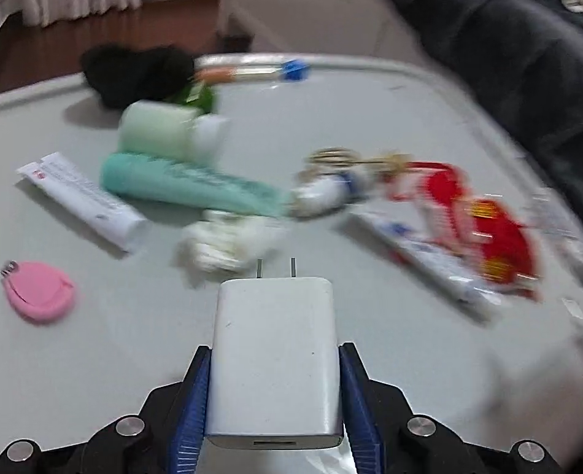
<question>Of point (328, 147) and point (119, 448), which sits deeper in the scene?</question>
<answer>That's point (328, 147).</answer>
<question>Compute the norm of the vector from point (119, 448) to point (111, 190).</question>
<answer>~0.20 m</answer>
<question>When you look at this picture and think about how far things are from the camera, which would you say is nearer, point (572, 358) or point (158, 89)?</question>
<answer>Looks like point (572, 358).</answer>
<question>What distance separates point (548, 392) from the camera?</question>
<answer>About 0.19 m.</answer>
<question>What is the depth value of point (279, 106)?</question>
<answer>I'd estimate 0.34 m.</answer>
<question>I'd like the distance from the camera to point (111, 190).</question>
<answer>Roughly 0.23 m.</answer>
